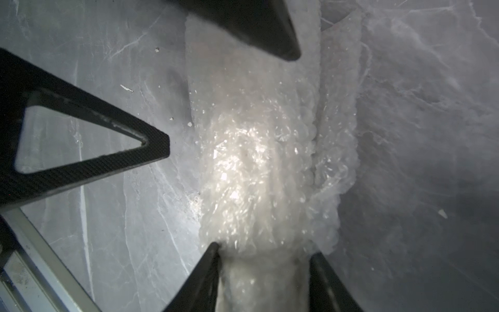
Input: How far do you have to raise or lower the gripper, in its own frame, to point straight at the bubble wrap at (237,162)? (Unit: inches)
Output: The up/down offset of the bubble wrap at (237,162) from the tool axis, in the gripper's frame, is 1.8 in up.
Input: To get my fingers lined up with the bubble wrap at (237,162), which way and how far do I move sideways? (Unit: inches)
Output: The left/right displacement of the bubble wrap at (237,162) relative to the tool tip is 0.4 in left.
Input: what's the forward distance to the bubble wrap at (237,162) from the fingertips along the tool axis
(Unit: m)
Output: The bubble wrap at (237,162) lies ahead of the gripper tips, along the gripper axis, by 0.013 m.
